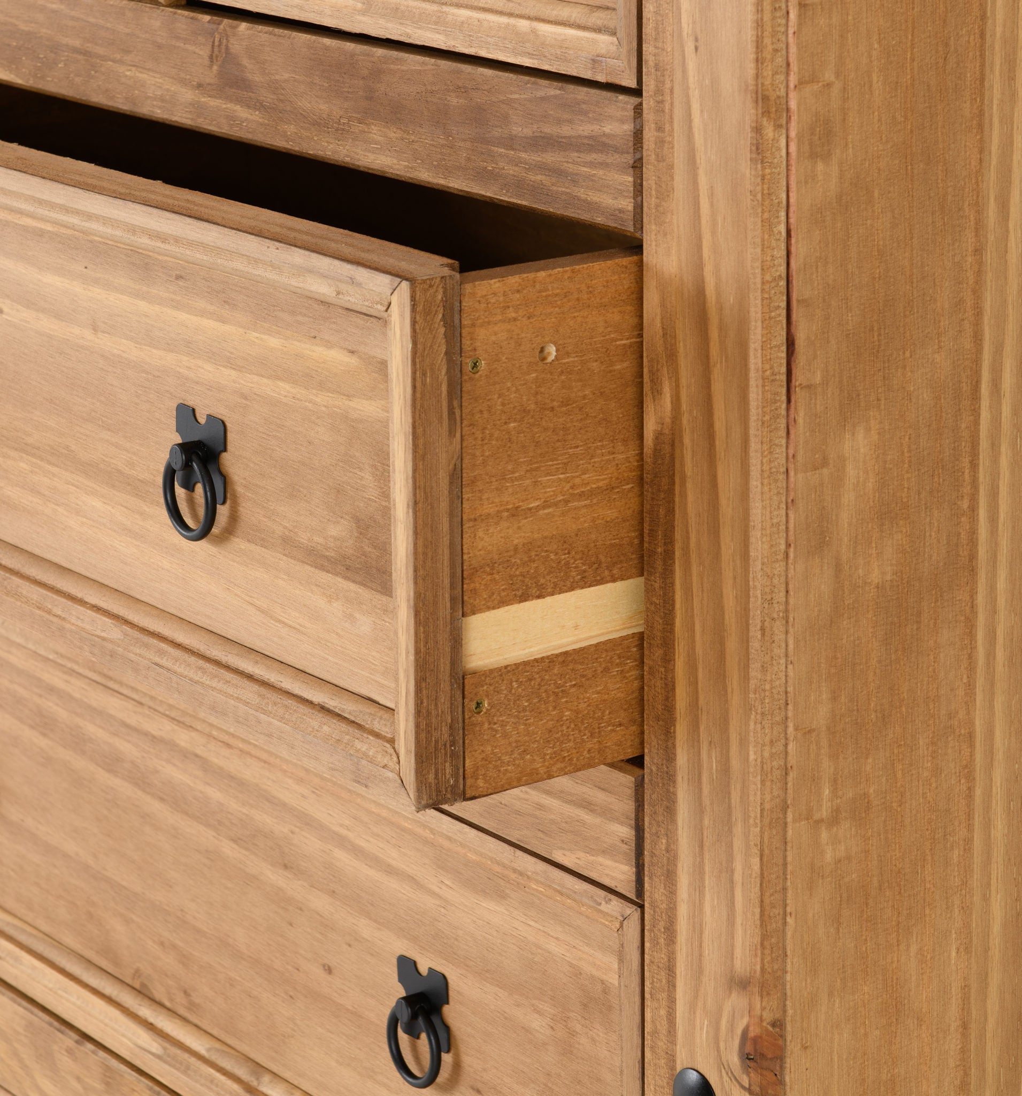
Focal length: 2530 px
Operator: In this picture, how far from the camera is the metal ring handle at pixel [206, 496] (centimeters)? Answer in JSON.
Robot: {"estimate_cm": 100.1}
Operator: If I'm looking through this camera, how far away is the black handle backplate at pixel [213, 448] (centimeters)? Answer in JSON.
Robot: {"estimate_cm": 99.7}
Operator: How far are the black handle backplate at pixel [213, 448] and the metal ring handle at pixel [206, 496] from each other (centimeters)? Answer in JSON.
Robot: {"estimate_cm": 1.9}
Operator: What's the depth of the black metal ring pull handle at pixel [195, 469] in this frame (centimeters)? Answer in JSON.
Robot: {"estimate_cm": 100.1}
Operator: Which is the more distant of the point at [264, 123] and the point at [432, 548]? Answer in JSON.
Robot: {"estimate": "point at [264, 123]"}
